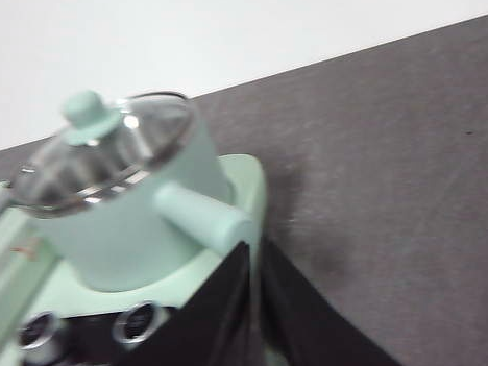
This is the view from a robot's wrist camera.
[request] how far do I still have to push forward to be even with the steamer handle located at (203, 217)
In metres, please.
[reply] The steamer handle located at (203, 217): 0.154 m.
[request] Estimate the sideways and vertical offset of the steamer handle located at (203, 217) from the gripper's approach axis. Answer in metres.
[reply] It's 0.031 m left and 0.078 m down.
